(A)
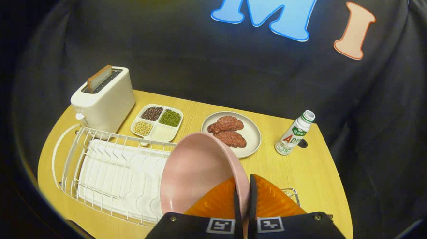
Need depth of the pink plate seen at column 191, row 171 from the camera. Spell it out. Nine inches.
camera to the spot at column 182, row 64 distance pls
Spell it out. Twenty-two inches.
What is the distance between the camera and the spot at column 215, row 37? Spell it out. Nineteen inches.
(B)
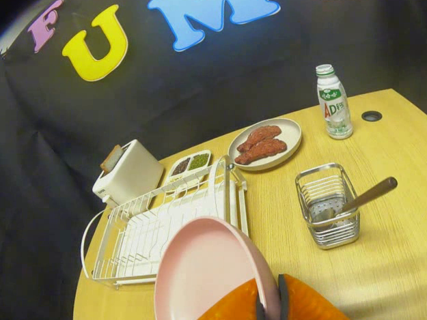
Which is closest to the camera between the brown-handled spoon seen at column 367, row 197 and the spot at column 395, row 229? The brown-handled spoon seen at column 367, row 197.
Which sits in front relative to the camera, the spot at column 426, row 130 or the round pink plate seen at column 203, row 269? The round pink plate seen at column 203, row 269.
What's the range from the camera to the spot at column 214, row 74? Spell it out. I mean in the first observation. Twenty-three inches.
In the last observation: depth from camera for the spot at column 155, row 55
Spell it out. Twenty-five inches.
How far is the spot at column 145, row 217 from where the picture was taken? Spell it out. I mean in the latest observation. Twenty-four inches.
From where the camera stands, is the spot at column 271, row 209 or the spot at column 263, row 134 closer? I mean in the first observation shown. The spot at column 271, row 209.
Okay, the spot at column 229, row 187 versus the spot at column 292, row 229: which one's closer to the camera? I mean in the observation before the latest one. The spot at column 292, row 229.
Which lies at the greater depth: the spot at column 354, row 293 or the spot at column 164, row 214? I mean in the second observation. The spot at column 164, row 214.
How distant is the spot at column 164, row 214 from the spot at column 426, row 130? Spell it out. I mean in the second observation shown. Twenty-seven inches.
